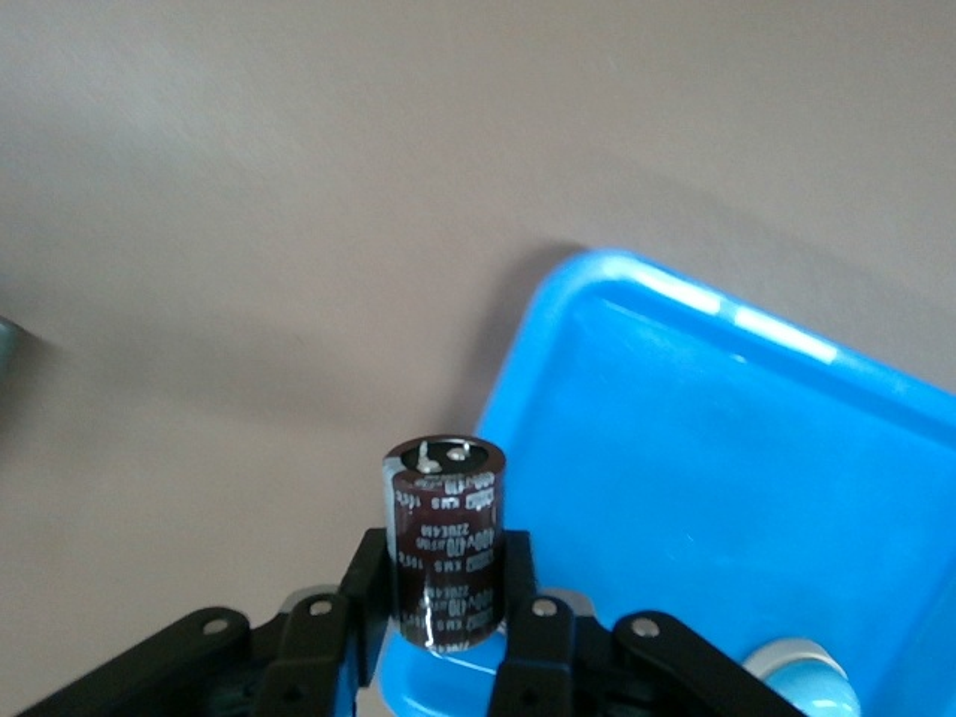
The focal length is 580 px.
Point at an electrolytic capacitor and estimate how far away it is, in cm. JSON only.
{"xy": [445, 545], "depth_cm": 13.6}
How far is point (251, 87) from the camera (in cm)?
25.3
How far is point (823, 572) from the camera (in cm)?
33.2
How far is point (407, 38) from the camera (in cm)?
25.4
